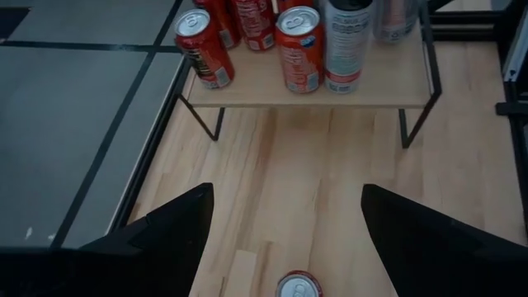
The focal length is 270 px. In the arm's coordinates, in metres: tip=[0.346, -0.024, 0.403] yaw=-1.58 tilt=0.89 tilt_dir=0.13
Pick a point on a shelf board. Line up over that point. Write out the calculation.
Shelf board: at (393, 87)
Going straight down, the gripper lands at: (310, 274)
Error right in the image ≈ 0.154 m
Error up in the image ≈ 0.260 m
Image right, in the arm's axes = (cos(yaw), sin(yaw)) = (cos(-1.58), sin(-1.58)) = (-0.009, -1.000)
Image up, in the arm's axes = (-sin(yaw), cos(yaw)) = (1.000, -0.009)
Move = error right × image right + error up × image up = 0.154 × (-0.009, -1.000) + 0.260 × (1.000, -0.009) = (0.259, -0.156) m
Goal = tip + move = (0.346, -0.024) + (0.259, -0.156) = (0.605, -0.180) m
Distance to move = √(0.259² + (-0.156)²) = 0.302 m
Lined up to begin with (within 0.02 m)? 0.302 ≥ 0.02, so no
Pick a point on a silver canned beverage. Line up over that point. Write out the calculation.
Silver canned beverage: at (397, 11)
Going straight down, the gripper lands at: (310, 274)
Error right in the image ≈ 0.160 m
Error up in the image ≈ 0.337 m
Image right, in the arm's axes = (cos(yaw), sin(yaw)) = (cos(-1.58), sin(-1.58)) = (-0.009, -1.000)
Image up, in the arm's axes = (-sin(yaw), cos(yaw)) = (1.000, -0.009)
Move = error right × image right + error up × image up = 0.160 × (-0.009, -1.000) + 0.337 × (1.000, -0.009) = (0.336, -0.163) m
Goal = tip + move = (0.346, -0.024) + (0.336, -0.163) = (0.682, -0.187) m
Distance to move = √(0.336² + (-0.163)²) = 0.373 m
Lined up to begin with (within 0.02 m)? 0.373 ≥ 0.02, so no
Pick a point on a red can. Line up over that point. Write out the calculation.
Red can: at (256, 16)
Going straight down, the gripper lands at: (310, 274)
Error right in the image ≈ -0.051 m
Error up in the image ≈ 0.367 m
Image right, in the arm's axes = (cos(yaw), sin(yaw)) = (cos(-1.58), sin(-1.58)) = (-0.009, -1.000)
Image up, in the arm's axes = (-sin(yaw), cos(yaw)) = (1.000, -0.009)
Move = error right × image right + error up × image up = -0.051 × (-0.009, -1.000) + 0.367 × (1.000, -0.009) = (0.367, 0.048) m
Goal = tip + move = (0.346, -0.024) + (0.367, 0.048) = (0.713, 0.024) m
Distance to move = √(0.367² + 0.048²) = 0.370 m
Lined up to begin with (within 0.02 m)? 0.370 ≥ 0.02, so no
